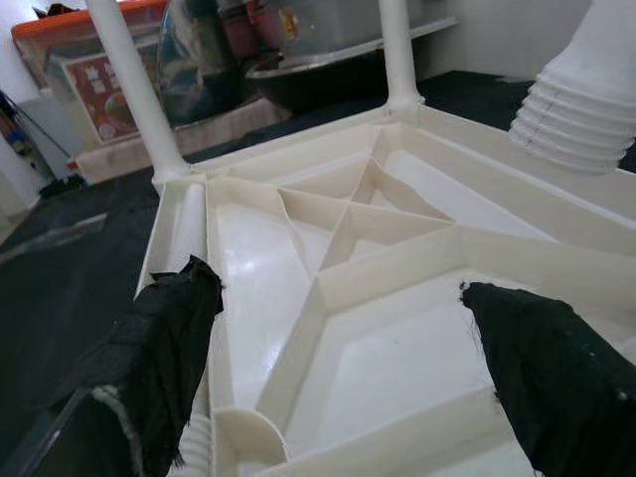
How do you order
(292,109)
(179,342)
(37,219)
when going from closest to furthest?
(179,342) → (37,219) → (292,109)

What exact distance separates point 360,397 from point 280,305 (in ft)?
0.296

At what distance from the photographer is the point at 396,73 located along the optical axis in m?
0.526

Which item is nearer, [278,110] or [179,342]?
[179,342]

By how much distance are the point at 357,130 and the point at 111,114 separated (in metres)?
0.705

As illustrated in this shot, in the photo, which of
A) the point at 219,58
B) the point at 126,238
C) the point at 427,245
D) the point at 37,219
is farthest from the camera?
the point at 219,58

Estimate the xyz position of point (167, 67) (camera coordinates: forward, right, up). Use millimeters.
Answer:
(914, -352, 385)

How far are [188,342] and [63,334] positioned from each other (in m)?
0.294

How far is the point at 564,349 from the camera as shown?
0.222ft

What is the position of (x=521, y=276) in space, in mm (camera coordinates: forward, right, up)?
(240, 117, -23)

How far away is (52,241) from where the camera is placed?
492 mm

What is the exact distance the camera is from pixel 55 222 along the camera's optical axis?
1.826 ft

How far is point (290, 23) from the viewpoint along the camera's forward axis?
2.478ft

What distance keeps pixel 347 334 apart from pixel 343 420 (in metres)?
0.057

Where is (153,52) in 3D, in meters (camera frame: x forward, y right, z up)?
(0.904, -0.380, 0.415)

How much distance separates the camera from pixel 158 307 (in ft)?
0.249

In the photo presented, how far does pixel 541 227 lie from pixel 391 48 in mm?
336

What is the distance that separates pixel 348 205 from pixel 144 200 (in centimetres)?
34.2

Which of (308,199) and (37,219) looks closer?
(308,199)

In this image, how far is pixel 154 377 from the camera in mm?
67

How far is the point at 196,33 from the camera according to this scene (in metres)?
0.923

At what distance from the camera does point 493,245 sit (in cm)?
24.9

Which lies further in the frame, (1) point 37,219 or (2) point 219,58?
(2) point 219,58
